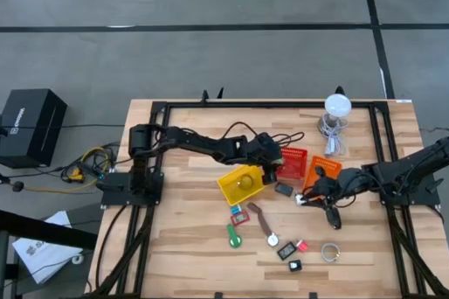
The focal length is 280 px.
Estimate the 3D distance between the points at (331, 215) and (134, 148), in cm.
55.7
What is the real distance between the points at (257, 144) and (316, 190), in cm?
23.5
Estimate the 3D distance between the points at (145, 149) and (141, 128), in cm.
5.5
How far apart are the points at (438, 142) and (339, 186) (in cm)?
28.3
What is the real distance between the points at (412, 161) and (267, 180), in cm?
43.9
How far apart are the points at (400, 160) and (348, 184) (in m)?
0.159
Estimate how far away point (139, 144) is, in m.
0.689
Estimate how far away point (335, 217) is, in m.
0.789
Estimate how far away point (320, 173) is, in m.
0.870
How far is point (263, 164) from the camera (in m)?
0.945
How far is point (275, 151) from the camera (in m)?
0.911
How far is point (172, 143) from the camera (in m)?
0.707
